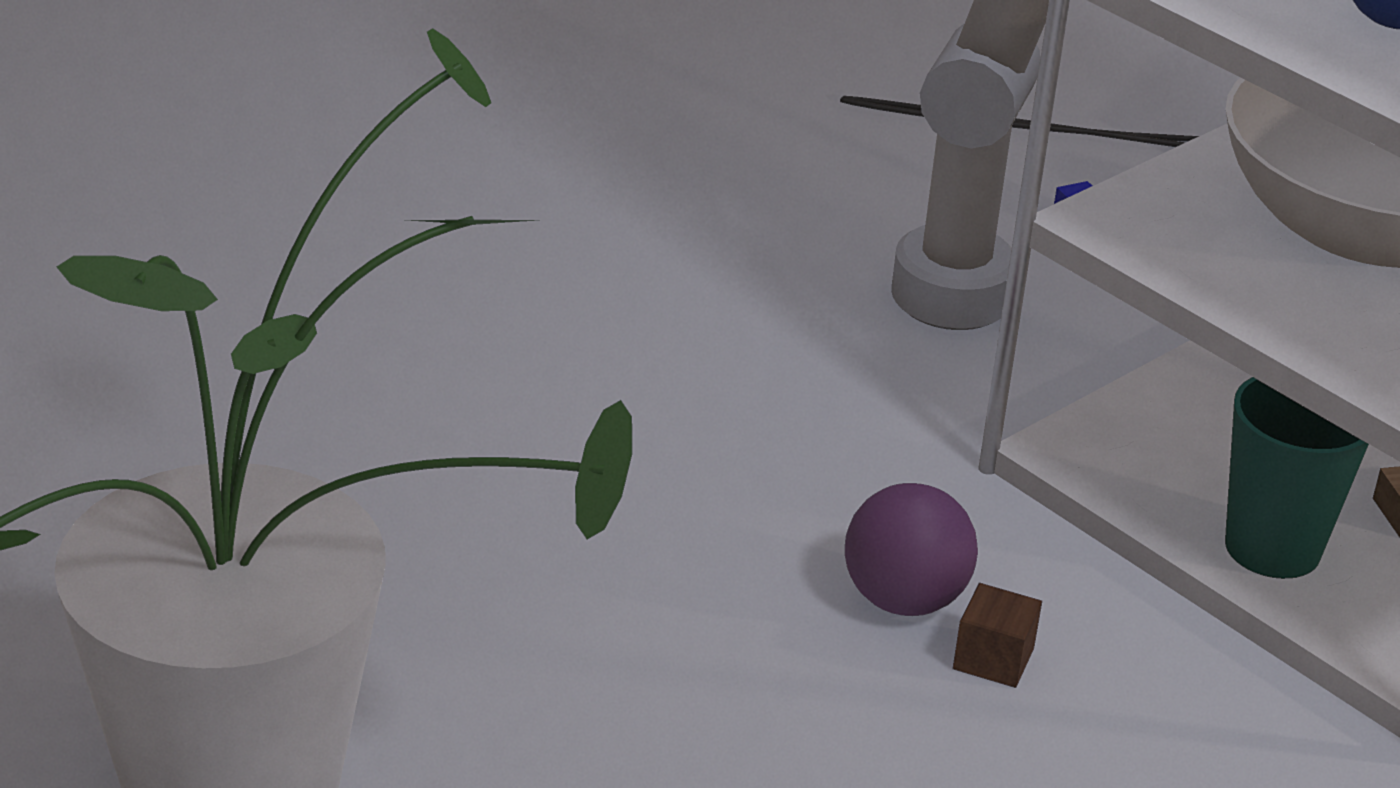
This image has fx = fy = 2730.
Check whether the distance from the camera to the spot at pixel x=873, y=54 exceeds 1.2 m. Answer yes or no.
yes

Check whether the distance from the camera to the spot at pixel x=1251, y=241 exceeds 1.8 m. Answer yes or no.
no

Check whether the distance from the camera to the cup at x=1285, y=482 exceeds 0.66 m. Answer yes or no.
yes

